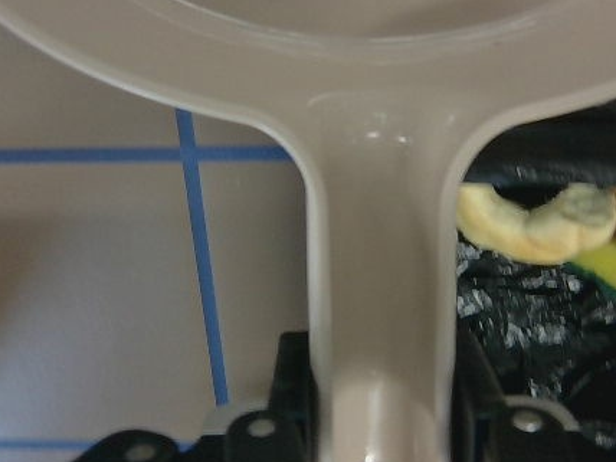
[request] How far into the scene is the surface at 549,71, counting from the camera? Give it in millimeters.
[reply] 158
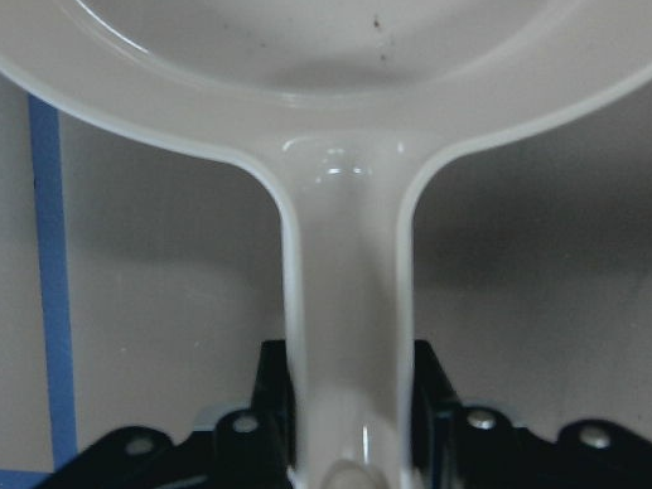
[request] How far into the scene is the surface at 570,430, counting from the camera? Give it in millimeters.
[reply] 109
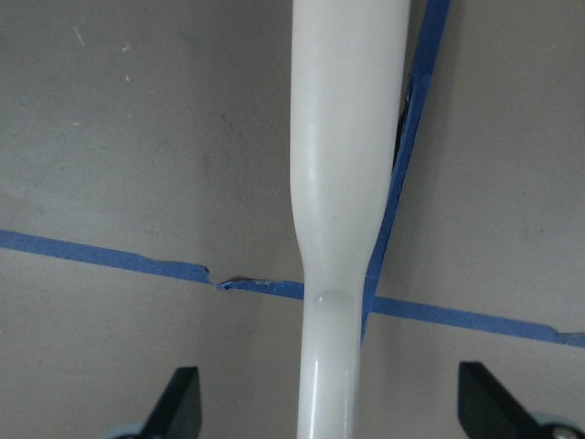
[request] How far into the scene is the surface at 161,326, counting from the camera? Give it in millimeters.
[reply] 235
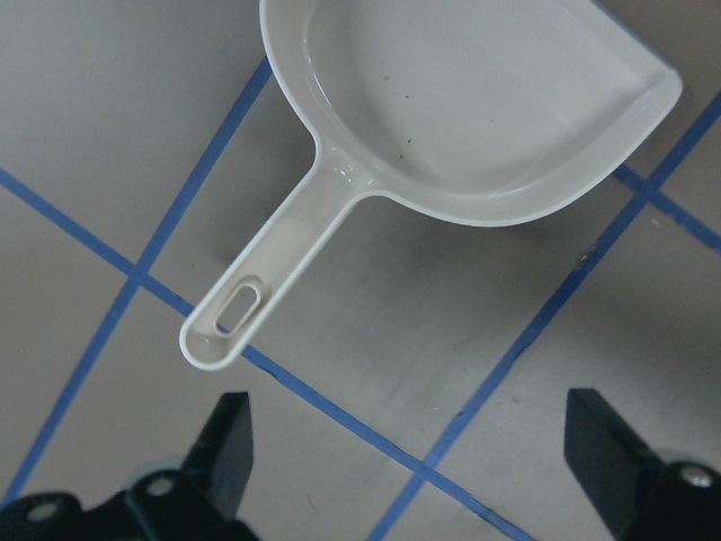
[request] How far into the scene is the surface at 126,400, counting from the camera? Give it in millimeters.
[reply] 377
